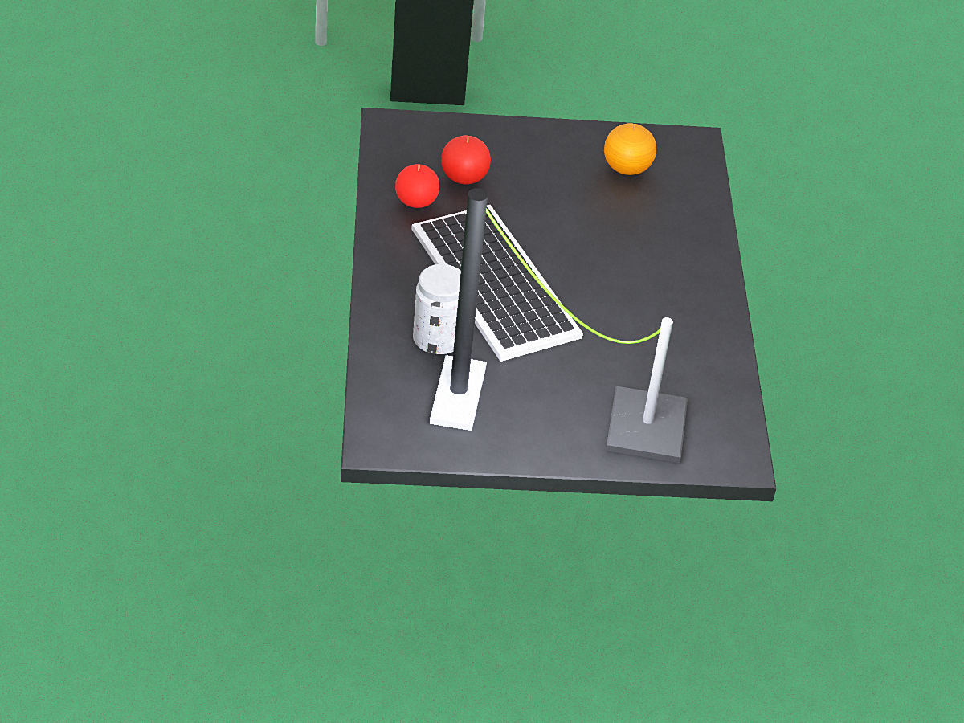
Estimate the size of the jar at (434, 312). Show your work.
Actual span: about 12.5 cm
Edges: (431, 352), (439, 264)
Span in pixels = sqrt((439 - 431)^2 + (352 - 264)^2) = 88 px
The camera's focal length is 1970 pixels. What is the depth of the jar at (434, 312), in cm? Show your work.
Depth = focal length * actual span / span in pixels = 1970 * 12.5 / 88 = 279.8 cm
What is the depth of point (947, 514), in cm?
380.3
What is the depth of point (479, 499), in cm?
373.8
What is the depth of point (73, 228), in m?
4.197
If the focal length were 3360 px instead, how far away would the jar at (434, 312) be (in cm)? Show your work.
Depth = focal length * actual span / span in pixels = 3360 * 12.5 / 88 = 477.3 cm
